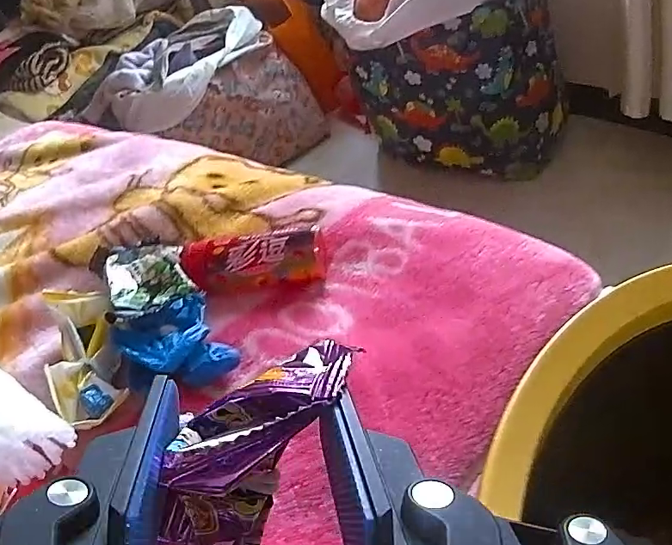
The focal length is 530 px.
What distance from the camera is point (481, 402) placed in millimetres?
246

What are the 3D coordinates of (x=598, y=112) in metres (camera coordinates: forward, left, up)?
(1.268, -0.731, 0.423)

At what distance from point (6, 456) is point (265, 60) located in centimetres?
144.0

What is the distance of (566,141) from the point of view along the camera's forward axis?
126.6cm

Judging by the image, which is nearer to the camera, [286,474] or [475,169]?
[286,474]

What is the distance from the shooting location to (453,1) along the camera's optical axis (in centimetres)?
93.1

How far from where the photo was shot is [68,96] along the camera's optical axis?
1.452 metres

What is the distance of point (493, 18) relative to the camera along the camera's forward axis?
3.117 ft

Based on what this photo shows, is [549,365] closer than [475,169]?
Yes

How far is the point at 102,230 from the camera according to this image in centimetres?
38.9

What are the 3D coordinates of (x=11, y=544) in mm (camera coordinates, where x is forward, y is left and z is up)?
(59, 45, -41)

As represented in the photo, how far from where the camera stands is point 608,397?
0.231 metres

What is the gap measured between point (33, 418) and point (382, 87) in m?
1.173

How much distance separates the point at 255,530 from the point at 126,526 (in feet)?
0.174

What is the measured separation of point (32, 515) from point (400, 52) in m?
1.137

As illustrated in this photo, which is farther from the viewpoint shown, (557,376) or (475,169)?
(475,169)

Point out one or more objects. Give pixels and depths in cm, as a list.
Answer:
- crumpled purple wrapper [237,456]: 10.2 cm
- green wrapper [146,279]: 31.2 cm
- blue crumpled bag [172,348]: 27.4 cm
- red packet [254,262]: 32.8 cm
- dinosaur-print basket [460,94]: 107.4 cm
- yellow wrapper [82,378]: 26.9 cm

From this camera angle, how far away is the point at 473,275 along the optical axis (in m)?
0.306
